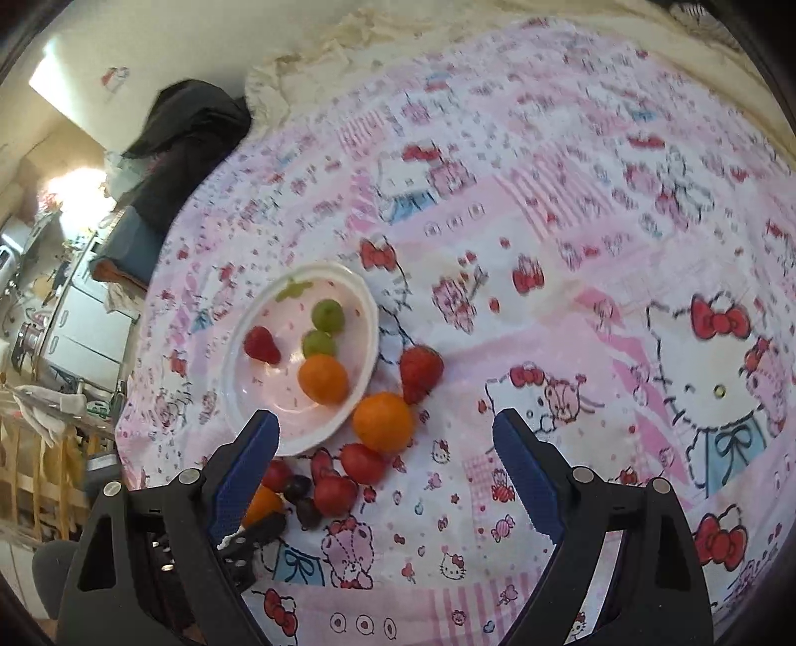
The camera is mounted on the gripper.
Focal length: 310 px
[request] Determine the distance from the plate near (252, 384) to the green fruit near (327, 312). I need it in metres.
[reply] 0.125 m
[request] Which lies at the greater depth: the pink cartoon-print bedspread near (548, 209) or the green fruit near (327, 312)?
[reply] the green fruit
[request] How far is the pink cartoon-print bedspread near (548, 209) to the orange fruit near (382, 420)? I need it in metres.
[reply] 0.210 m
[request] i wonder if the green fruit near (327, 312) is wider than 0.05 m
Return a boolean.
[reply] false
